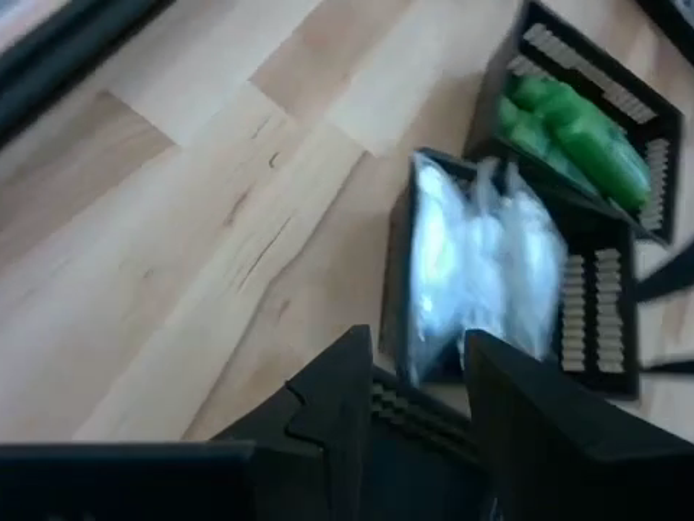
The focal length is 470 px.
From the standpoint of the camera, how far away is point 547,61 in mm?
318

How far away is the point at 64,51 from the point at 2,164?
5.7cm

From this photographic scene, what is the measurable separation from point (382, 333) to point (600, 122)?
19.9 cm

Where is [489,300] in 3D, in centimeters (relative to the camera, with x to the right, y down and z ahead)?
(6.3, 1.8, 20.4)

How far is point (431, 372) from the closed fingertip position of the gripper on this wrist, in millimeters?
103

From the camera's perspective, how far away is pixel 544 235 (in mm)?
237

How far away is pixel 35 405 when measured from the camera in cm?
19.6

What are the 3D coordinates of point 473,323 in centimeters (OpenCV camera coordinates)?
(5.6, 2.8, 20.2)

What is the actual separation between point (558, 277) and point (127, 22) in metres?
0.250

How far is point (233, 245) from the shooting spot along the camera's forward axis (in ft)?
0.791

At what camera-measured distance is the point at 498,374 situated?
82 mm

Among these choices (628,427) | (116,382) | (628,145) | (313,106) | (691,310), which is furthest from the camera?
(691,310)

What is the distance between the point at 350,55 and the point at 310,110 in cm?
5.2

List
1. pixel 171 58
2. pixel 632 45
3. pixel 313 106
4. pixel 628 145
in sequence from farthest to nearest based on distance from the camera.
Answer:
1. pixel 632 45
2. pixel 628 145
3. pixel 313 106
4. pixel 171 58

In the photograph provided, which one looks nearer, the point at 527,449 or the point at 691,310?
the point at 527,449

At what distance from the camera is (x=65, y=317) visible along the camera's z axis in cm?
20.7

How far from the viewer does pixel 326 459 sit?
60mm

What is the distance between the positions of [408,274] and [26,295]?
16.2 centimetres

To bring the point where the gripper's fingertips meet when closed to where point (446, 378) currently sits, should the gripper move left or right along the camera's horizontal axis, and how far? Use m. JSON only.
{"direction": "right", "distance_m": 0.027}

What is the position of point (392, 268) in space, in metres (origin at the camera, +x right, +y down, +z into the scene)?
(0.027, 0.005, 0.269)

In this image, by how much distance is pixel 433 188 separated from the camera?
0.727ft

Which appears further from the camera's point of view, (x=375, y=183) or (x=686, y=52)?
(x=686, y=52)

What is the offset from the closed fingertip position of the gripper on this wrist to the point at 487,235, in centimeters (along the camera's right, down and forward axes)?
(4.8, -3.2, 10.4)

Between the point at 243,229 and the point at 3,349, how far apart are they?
111 mm

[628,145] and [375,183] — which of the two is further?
[628,145]

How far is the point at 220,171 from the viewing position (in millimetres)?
247

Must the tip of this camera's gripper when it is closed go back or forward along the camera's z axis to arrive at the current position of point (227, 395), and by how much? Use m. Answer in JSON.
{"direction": "forward", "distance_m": 0.115}
